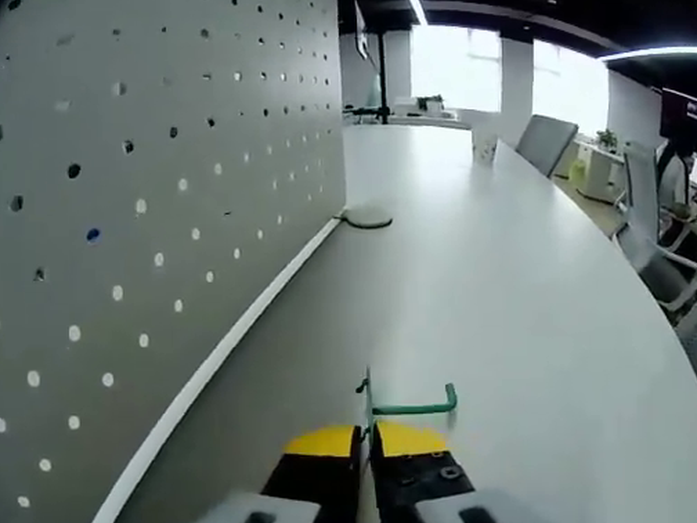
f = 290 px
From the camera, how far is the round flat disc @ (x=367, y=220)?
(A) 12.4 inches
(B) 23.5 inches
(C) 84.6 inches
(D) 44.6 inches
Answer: (A)
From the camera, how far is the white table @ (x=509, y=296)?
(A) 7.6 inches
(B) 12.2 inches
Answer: (A)
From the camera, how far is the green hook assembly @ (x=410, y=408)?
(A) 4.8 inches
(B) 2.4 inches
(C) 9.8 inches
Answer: (A)
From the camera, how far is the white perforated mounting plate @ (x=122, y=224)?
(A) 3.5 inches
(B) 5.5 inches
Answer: (A)
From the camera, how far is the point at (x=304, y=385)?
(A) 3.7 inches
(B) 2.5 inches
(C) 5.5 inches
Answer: (C)
